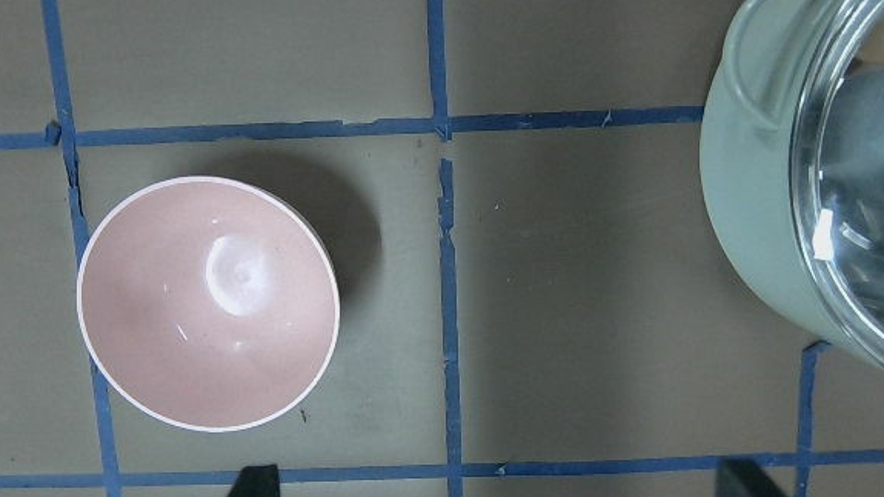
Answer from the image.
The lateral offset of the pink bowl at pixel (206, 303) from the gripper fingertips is 16.4 centimetres to the left.
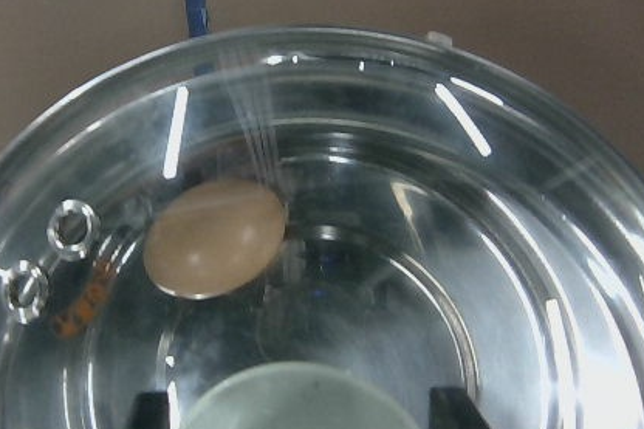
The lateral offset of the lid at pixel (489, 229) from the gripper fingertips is 7.5 centimetres to the right.
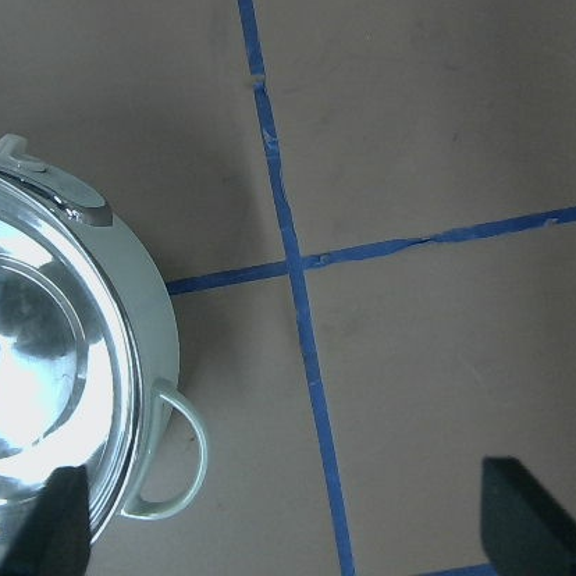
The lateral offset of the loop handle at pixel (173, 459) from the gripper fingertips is 5.5 centimetres to the left.
